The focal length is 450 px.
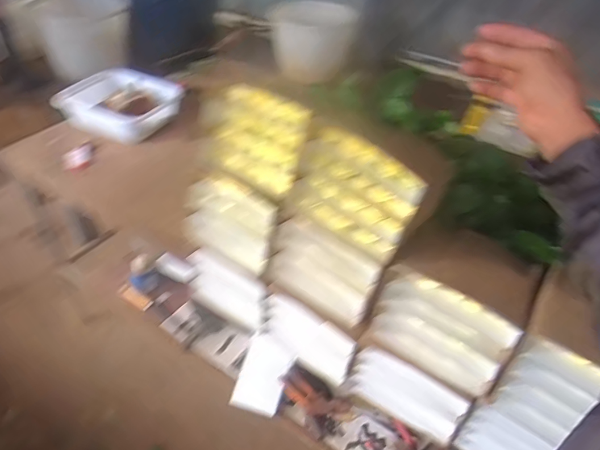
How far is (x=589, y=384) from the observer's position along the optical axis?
506 mm

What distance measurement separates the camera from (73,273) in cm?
137.5

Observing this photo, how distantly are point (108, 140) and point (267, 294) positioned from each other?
72.3 cm

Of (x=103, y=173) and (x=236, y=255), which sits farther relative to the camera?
(x=103, y=173)

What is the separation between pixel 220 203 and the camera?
73.0 centimetres

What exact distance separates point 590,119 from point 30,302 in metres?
1.866

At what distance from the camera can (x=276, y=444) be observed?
1347 millimetres

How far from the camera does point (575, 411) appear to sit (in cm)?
53.1

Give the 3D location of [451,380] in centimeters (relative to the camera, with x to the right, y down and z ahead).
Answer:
(21.0, 21.6, 62.4)

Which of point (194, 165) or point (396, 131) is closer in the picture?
point (396, 131)

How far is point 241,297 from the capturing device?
0.800 m

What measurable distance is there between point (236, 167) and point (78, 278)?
36.05 inches

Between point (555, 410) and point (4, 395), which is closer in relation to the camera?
point (555, 410)

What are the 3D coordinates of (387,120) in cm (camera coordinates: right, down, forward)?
(14.7, -17.5, 75.7)

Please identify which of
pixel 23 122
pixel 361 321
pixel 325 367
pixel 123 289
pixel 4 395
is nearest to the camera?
pixel 361 321

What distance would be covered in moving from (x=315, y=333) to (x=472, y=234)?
29.3cm

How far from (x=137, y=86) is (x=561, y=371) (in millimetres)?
1244

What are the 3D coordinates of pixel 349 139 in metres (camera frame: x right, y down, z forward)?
(0.065, -0.113, 0.596)

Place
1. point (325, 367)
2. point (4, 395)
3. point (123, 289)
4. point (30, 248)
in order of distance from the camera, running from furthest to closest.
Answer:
point (30, 248) → point (4, 395) → point (123, 289) → point (325, 367)

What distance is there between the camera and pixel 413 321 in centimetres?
62.0

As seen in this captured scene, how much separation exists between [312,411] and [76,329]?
975 mm

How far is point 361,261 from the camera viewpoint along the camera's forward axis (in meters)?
0.626

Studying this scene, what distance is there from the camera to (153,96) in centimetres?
131.4
